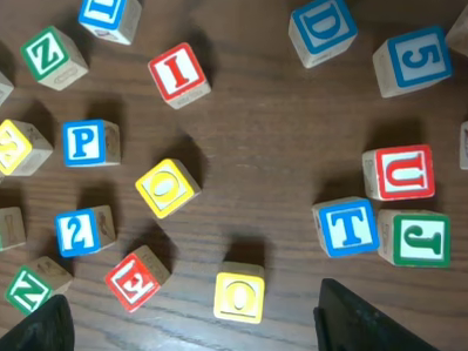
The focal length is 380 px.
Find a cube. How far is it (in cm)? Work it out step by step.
Pixel: (411, 59)
Edge pixels: (404, 35), (419, 89)
Size in the image = sqrt((419 - 404)**2 + (89 - 35)**2) = 56 px
True size ~ 3.2 cm
Depth = focal length * true size / size in the image = 380 * 3.2 / 56 = 21.7 cm
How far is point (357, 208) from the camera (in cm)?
22.5
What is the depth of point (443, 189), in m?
0.243
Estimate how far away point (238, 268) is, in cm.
25.3
